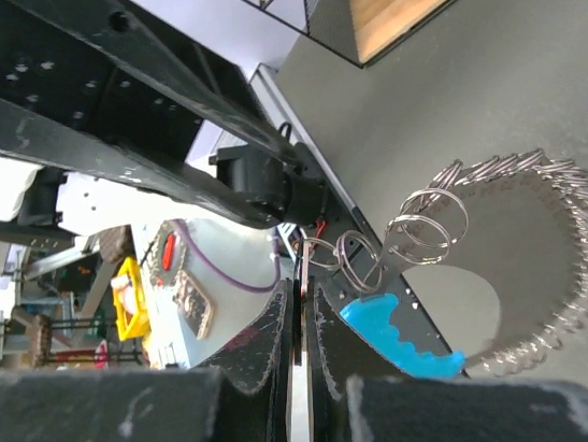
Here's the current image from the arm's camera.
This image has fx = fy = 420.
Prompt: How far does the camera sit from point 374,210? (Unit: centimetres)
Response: 48.7 cm.

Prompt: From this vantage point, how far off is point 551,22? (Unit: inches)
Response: 14.0 in.

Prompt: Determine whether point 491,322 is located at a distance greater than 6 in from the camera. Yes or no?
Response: Yes.

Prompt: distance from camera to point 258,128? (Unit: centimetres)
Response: 16.1 cm.

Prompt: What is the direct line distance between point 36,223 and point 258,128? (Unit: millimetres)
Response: 412 mm.

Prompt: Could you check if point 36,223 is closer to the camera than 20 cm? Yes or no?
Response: No.

